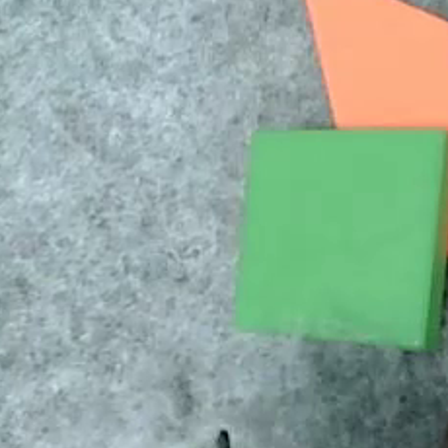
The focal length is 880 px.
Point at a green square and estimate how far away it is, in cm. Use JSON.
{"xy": [349, 205], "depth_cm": 14.4}
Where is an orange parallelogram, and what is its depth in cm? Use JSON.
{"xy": [396, 65], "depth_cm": 15.4}
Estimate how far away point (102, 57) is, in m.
0.174
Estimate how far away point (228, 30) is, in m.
0.169
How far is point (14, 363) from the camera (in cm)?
16.4
